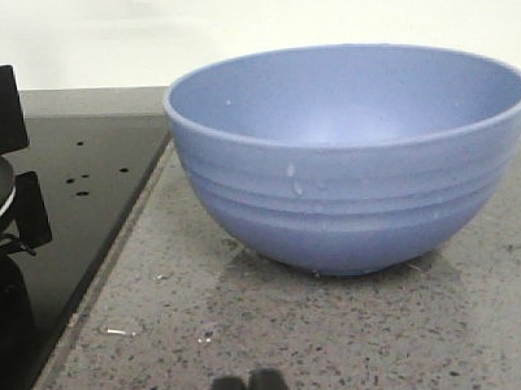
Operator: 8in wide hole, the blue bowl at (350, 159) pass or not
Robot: yes
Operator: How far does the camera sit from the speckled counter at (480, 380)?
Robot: 21.2cm
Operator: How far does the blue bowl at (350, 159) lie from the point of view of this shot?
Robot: 20.2cm
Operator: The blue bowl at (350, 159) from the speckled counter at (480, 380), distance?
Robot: 8.5cm
